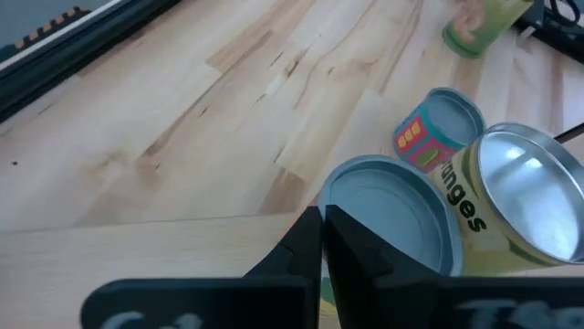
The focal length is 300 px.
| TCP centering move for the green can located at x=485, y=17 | Right by 23.5 centimetres, up by 10.8 centimetres |
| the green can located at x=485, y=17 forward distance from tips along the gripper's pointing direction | 32.5 centimetres |
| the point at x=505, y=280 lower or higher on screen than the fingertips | Lower |
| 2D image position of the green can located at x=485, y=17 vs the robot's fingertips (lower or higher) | Higher |
